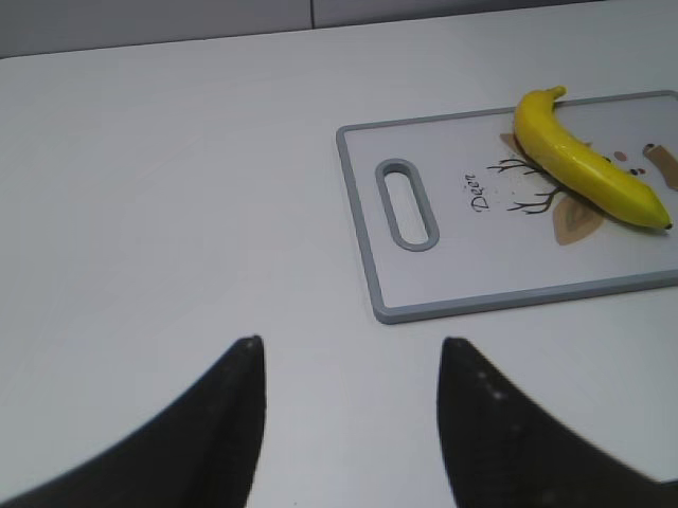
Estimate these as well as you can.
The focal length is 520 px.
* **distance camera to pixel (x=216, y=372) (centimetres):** 9.9
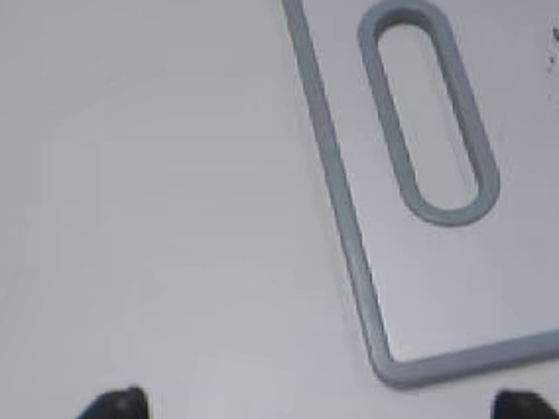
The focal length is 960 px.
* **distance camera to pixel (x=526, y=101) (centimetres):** 39.0
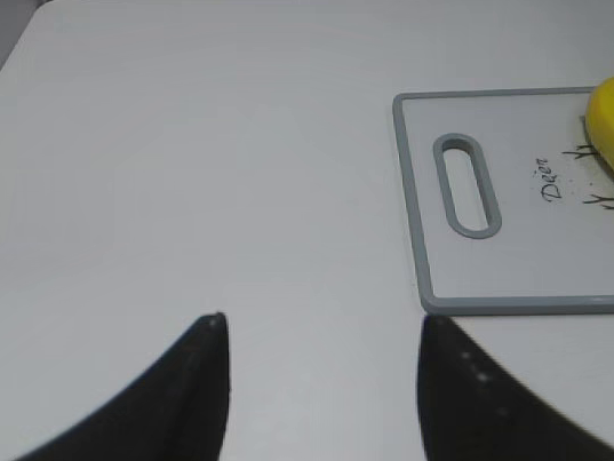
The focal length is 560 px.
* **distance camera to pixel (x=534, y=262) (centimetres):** 39.5
